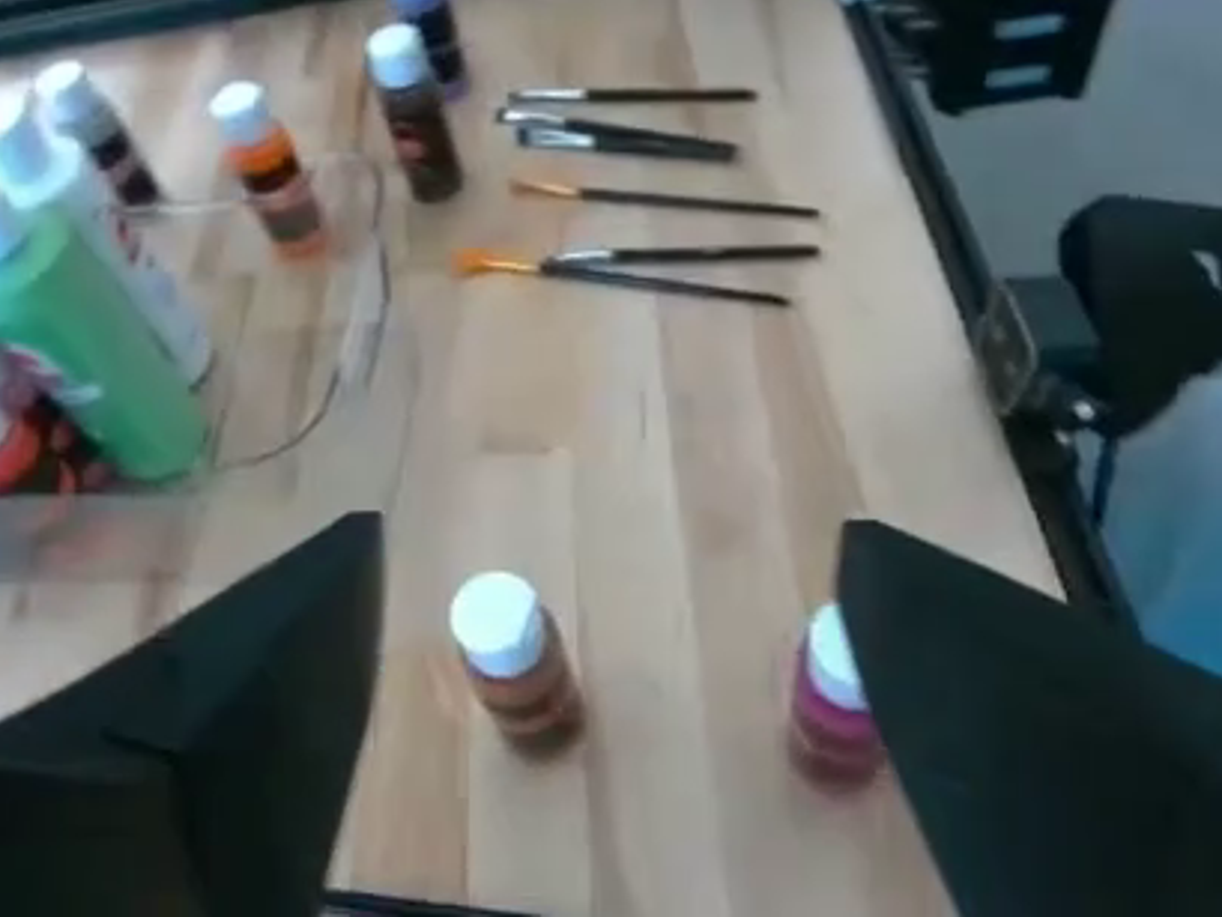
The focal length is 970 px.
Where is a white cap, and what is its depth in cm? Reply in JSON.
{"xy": [500, 634], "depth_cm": 29.3}
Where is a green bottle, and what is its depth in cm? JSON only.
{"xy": [28, 276], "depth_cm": 37.1}
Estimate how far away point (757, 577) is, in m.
0.394
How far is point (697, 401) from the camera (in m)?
0.452
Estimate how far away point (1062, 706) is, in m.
0.069
